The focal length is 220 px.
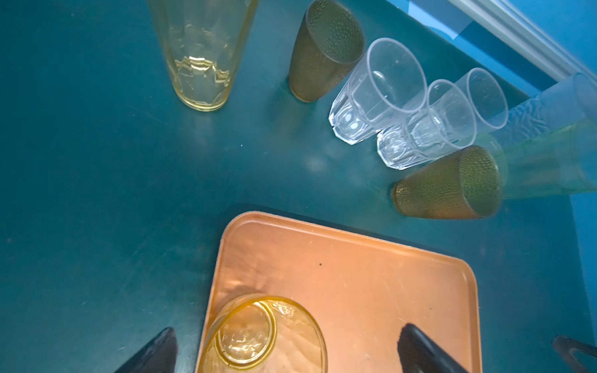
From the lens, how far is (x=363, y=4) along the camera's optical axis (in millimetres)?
415

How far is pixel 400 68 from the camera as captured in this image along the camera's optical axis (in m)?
0.281

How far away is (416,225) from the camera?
1.093 ft

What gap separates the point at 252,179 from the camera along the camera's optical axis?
0.250 meters

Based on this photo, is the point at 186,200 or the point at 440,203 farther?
the point at 440,203

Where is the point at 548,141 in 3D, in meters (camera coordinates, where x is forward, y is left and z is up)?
(0.298, -0.308, 0.051)

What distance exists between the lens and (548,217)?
0.487 meters

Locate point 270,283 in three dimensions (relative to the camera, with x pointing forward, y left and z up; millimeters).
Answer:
(223, 30, -96)

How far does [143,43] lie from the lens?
0.790 feet

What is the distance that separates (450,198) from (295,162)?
176 millimetres

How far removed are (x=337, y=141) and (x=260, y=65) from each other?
0.135 m

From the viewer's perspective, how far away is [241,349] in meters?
0.196

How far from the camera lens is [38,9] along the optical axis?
8.30 inches

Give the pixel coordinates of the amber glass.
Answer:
[266,340]

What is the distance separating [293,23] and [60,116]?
0.294 metres

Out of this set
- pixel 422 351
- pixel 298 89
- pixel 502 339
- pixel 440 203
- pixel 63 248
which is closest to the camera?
pixel 422 351

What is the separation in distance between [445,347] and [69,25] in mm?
551

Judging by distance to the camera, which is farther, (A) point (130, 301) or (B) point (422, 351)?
(A) point (130, 301)
